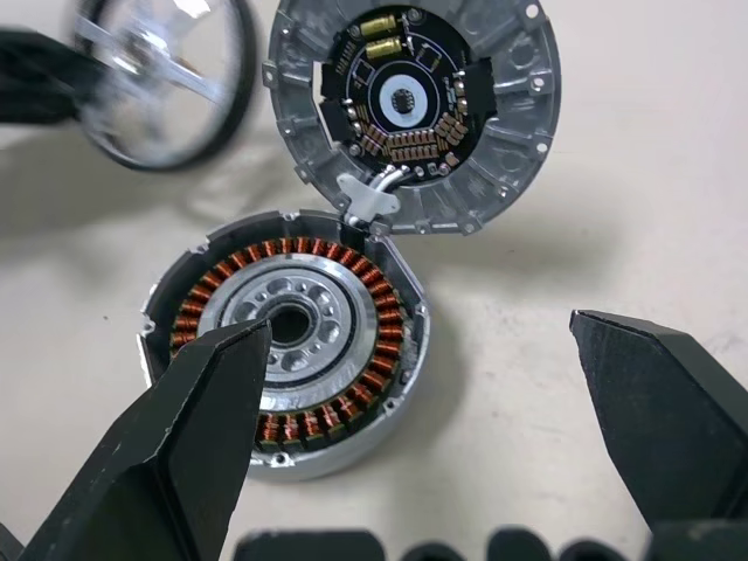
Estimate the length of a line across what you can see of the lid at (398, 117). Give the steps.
True size ~ 9.0 cm
Edge pixels: (276, 117), (556, 117)
Size in the image = 556 - 276 = 280 px
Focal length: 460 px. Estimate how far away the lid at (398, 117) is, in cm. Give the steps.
Distance = focal length * true size / size in the image = 460 * 9.0 / 280 = 14.8 cm
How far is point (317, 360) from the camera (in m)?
0.14
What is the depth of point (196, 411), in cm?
6.5
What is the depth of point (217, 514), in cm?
7.1
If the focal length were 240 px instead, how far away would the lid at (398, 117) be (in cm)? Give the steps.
Distance = focal length * true size / size in the image = 240 * 9.0 / 280 = 7.7 cm
